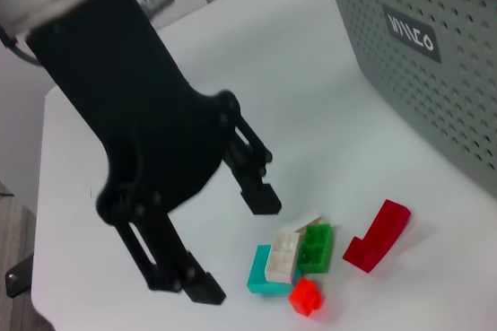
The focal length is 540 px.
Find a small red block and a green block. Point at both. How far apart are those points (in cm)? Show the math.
Small red block: at (307, 295), depth ~ 31.3 cm
Green block: at (316, 247), depth ~ 34.1 cm
Offset across the image ~ 2.4 cm
Depth offset = 34.1 - 31.3 = 2.8 cm
Straight-line distance = sqrt(offset across the image**2 + depth offset**2) = sqrt(2.4**2 + 2.8**2) = 3.7 cm
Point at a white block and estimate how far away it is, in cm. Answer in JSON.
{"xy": [287, 254], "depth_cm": 33.2}
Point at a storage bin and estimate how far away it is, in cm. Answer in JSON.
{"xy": [479, 74], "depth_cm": 26.0}
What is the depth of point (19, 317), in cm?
164.4
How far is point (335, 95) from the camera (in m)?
0.46
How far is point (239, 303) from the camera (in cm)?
34.7
